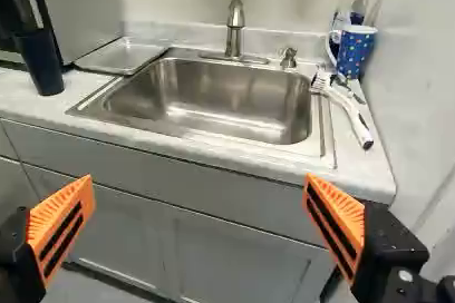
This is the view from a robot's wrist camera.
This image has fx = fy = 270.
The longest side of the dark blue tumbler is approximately 17 cm.
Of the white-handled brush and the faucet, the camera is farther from the faucet.
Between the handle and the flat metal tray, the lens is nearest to the handle.
